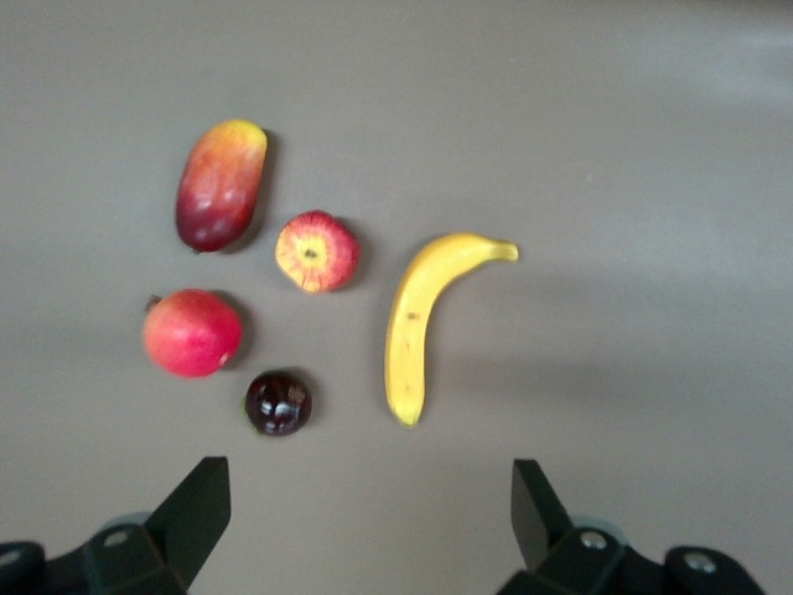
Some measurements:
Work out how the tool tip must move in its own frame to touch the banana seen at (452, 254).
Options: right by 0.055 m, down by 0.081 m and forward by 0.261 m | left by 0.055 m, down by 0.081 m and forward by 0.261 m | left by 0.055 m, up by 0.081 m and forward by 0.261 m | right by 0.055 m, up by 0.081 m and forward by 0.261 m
right by 0.055 m, up by 0.081 m and forward by 0.261 m
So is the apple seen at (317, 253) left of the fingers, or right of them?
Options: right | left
left
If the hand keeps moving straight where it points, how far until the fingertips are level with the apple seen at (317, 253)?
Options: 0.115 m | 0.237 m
0.237 m
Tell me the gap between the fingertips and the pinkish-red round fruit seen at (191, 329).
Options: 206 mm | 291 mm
291 mm
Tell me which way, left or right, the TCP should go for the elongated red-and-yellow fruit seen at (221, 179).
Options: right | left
left
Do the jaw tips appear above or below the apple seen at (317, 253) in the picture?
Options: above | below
below
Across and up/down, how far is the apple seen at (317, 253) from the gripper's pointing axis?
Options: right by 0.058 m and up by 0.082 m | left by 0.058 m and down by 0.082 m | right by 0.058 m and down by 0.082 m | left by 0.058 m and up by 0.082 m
left by 0.058 m and up by 0.082 m
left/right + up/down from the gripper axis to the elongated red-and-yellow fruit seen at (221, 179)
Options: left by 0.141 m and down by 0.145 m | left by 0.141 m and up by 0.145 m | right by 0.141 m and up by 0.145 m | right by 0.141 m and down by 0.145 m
left by 0.141 m and up by 0.145 m
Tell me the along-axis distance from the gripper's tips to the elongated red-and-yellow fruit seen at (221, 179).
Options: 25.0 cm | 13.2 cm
25.0 cm
